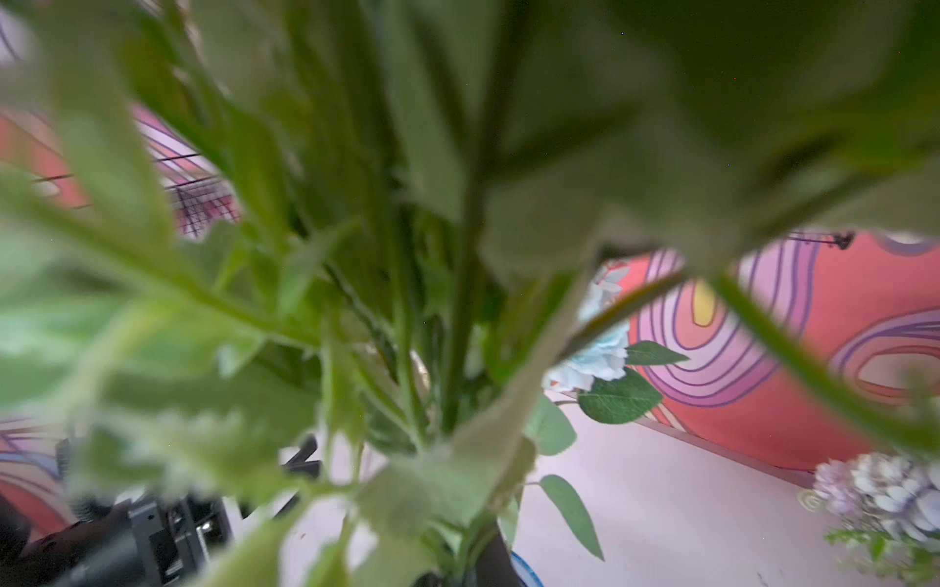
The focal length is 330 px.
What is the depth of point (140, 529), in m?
0.192
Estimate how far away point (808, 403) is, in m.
0.447
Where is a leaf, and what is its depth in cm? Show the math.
Pixel: (615, 402)
Edges: (591, 417), (644, 378)
Size in the image = sqrt((644 - 591)^2 + (417 - 378)^2) = 66 px
Physical size ≈ 3.3 cm
Depth = focal length * physical size / size in the image = 330 * 3.3 / 66 = 16.5 cm
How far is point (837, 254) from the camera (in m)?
0.379
